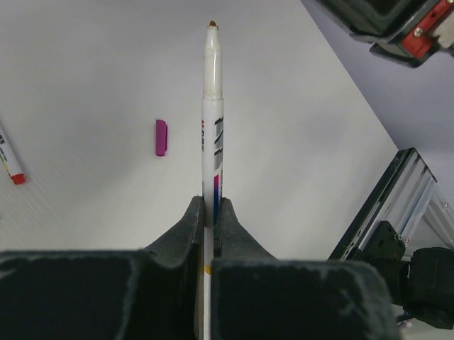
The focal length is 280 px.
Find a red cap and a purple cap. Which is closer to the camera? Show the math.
Red cap: pixel (18, 178), depth ≈ 25.3 cm
Purple cap: pixel (161, 127), depth ≈ 32.2 cm
Depths: 25.3 < 32.2
Closer to the camera: red cap
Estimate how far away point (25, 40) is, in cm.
28.0
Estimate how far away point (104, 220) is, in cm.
28.4
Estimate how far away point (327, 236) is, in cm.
42.0
